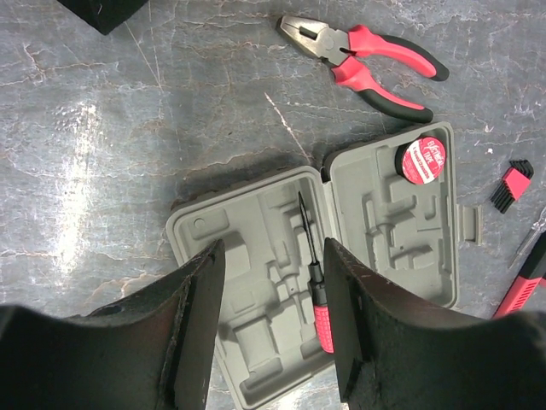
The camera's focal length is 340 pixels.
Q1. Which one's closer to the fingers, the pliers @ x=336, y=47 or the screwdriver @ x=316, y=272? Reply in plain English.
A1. Closer one's the screwdriver.

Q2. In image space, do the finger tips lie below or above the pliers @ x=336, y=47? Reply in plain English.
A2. In the camera image, the finger tips are below the pliers @ x=336, y=47.

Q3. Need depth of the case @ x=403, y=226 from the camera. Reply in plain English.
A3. The case @ x=403, y=226 sits about 31.2 cm away.

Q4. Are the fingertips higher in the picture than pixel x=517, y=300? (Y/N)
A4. Y.

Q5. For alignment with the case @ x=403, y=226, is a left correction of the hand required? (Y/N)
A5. N

